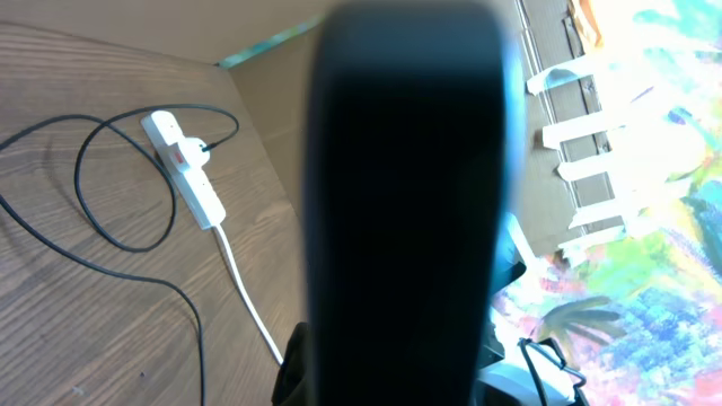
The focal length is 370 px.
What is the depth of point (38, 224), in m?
0.376
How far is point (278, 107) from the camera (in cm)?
103.0
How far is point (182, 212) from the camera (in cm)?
59.8
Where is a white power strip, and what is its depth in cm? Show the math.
Pixel: (184, 157)
Edges: (160, 110), (221, 221)
Apparent size = √((221 - 160)² + (221 - 110)²) = 127 px
Actual size ≈ 20.9 cm
Depth = focal length · actual size / apparent size = 370 · 20.9 / 127 = 60.9 cm
